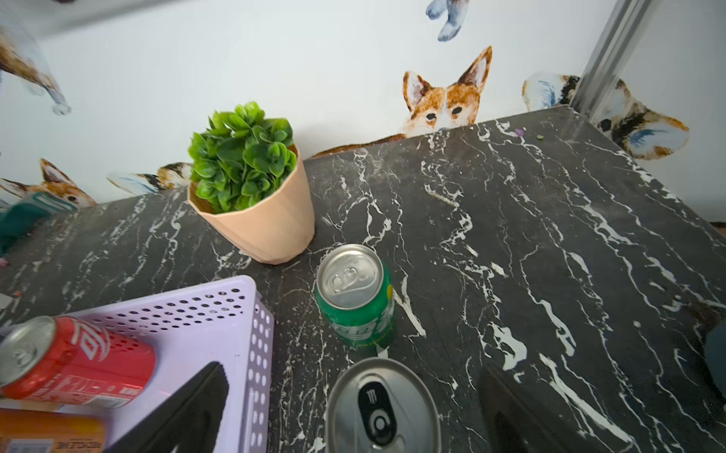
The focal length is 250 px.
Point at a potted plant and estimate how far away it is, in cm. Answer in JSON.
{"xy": [248, 187], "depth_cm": 27.0}
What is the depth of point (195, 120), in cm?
46.6
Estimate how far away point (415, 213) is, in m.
0.373
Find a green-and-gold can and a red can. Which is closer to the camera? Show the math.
Green-and-gold can: at (354, 288), depth ≈ 19.8 cm
Red can: at (66, 362), depth ≈ 22.7 cm
Compare the depths: 19.8 < 22.7
Closer: green-and-gold can
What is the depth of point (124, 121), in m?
0.460
